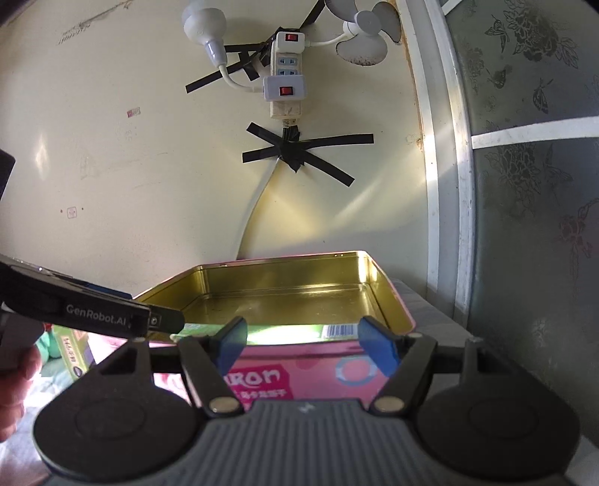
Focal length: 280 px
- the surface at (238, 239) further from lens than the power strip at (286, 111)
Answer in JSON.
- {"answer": true}
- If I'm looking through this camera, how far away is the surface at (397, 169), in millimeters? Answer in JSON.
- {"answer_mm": 487}
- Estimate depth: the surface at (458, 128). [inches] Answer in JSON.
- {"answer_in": 16.1}
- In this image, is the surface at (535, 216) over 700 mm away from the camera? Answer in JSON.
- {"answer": false}
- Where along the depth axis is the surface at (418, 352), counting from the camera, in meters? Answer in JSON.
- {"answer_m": 0.079}
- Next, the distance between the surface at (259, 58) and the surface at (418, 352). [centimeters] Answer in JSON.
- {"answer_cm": 50.7}
